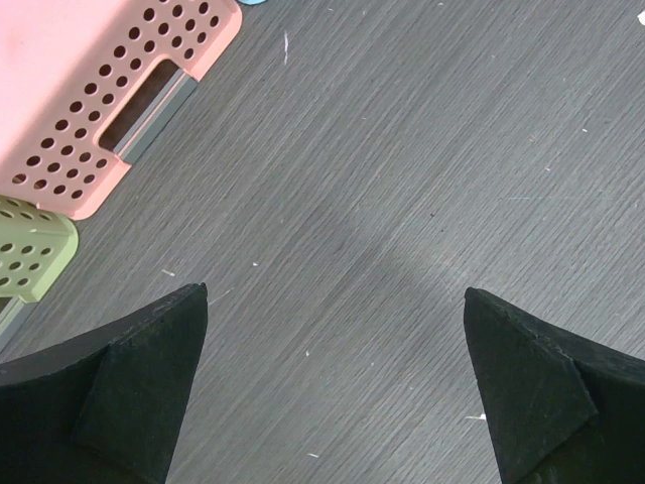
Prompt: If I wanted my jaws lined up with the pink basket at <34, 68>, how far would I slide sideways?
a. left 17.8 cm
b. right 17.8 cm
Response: a

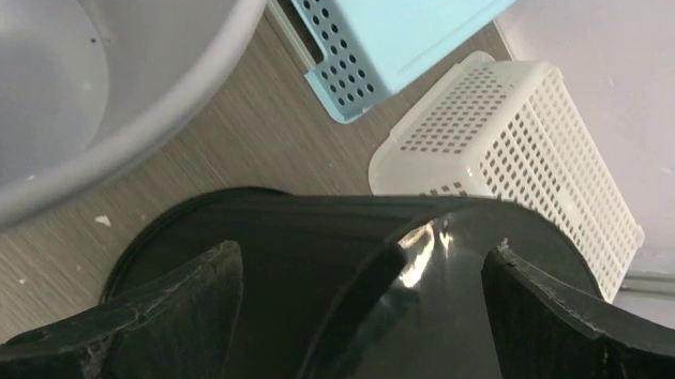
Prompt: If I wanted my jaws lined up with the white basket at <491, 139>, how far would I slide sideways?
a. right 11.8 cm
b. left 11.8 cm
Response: a

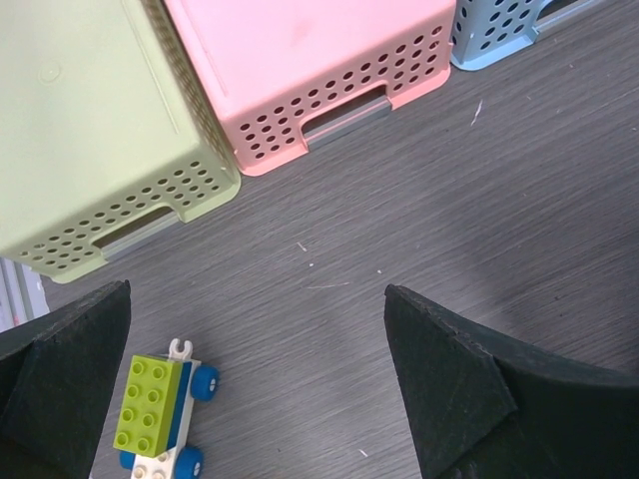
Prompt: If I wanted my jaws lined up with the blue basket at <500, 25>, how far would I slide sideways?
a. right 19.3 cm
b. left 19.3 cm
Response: a

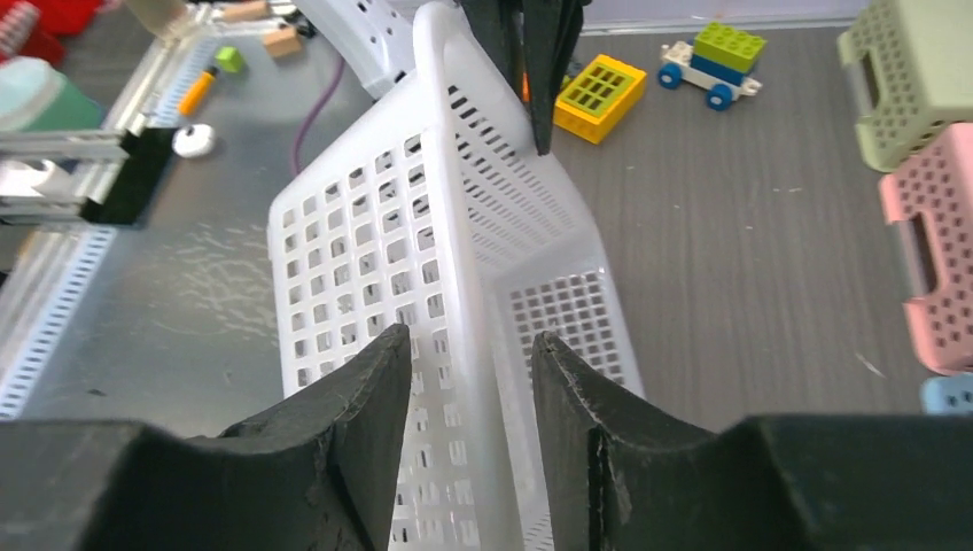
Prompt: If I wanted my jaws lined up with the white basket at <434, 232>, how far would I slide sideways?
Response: Left 1.1 cm

